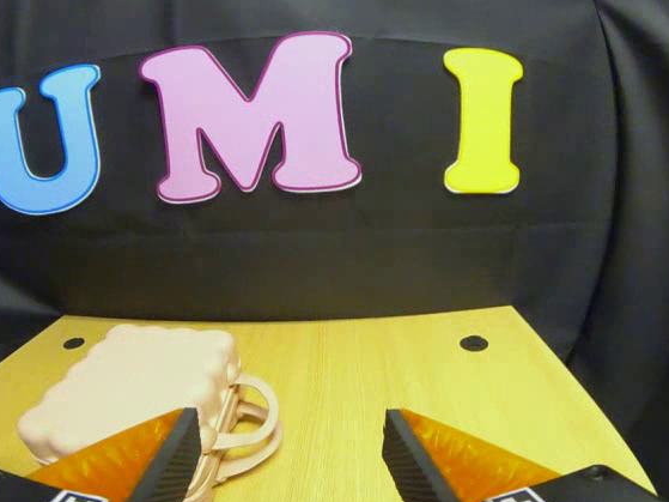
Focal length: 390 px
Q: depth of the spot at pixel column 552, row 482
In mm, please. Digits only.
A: 74
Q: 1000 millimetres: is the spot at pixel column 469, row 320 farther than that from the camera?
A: no
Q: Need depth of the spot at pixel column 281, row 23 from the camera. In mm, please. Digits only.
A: 527
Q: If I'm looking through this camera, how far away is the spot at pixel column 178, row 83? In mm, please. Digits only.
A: 544
